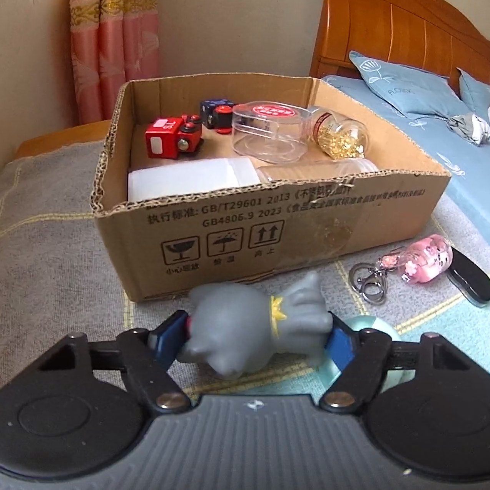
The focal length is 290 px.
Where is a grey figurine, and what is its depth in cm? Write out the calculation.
Location: (238, 327)
Endpoints: (189, 335), (331, 317)
Size in the image = √((331 − 189)² + (335 − 317)²) = 143 px
Actual size ≈ 6.4 cm
Depth = focal length × actual size ÷ size in the image = 290 × 6.4 ÷ 143 = 13.0 cm
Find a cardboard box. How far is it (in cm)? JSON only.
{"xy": [167, 245], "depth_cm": 14.2}
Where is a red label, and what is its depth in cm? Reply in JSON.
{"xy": [270, 110], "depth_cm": 26.4}
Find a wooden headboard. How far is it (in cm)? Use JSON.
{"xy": [404, 27], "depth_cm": 96.6}
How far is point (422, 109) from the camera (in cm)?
91.6
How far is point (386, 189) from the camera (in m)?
0.170
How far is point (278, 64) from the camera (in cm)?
118.5
